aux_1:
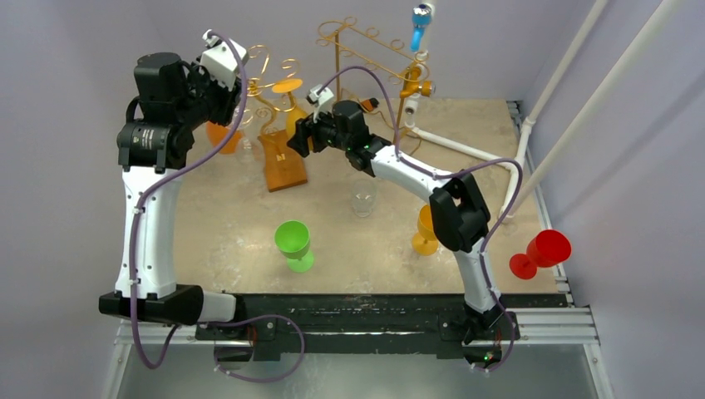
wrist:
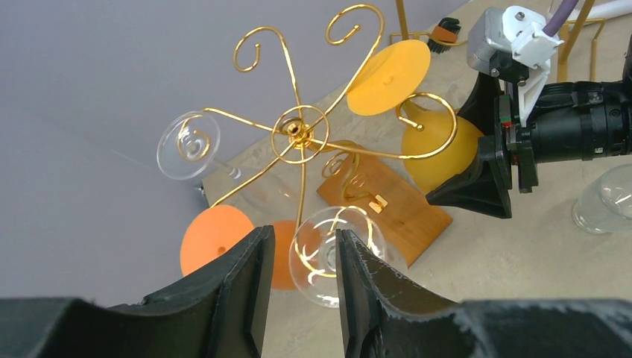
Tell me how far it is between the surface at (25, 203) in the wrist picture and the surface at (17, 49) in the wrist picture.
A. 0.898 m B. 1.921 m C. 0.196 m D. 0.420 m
C. 0.196 m
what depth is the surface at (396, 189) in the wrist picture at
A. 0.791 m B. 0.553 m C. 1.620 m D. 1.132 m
B. 0.553 m
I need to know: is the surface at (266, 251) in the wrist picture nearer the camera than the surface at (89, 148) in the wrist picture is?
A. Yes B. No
A. Yes
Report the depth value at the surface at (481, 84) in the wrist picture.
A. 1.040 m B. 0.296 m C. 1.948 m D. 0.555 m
B. 0.296 m
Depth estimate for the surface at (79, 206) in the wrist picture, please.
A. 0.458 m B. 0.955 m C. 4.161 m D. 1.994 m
A. 0.458 m
